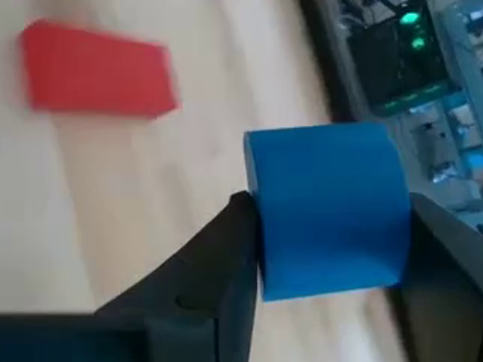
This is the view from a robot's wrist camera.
If the camera fired its flash, would the red block near (x=92, y=71) catch more of that light than the small blue block near (x=327, y=177)?
No.

So that the arms' paths don't cross, which object should the right-hand arm in the image handle, the red block near (x=92, y=71) or the small blue block near (x=327, y=177)?
The small blue block.

Turning the picture a quarter turn counterclockwise, is the small blue block near (x=327, y=177) then above or below the red block near (x=92, y=71)?
Above.

If the only one of the small blue block near (x=327, y=177) and the red block near (x=92, y=71) left unmoved is the one nearest the lens, is the red block near (x=92, y=71) left unmoved?
No.

